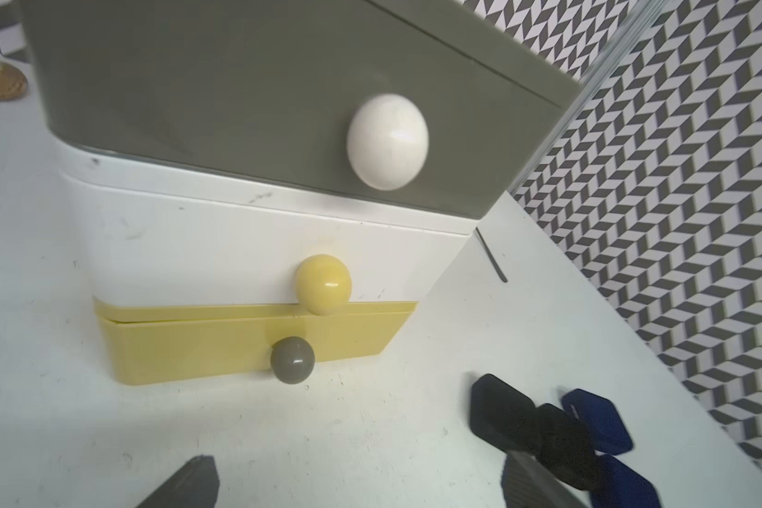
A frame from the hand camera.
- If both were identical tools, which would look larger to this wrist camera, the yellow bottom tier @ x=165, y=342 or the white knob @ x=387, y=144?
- The white knob
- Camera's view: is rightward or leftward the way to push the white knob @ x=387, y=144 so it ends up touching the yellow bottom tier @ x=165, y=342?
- Leftward
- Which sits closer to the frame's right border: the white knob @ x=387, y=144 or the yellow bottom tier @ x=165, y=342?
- The white knob
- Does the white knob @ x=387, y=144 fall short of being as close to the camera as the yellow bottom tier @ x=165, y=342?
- No
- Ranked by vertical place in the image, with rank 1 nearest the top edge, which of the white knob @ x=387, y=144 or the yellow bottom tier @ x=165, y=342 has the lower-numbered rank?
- The white knob
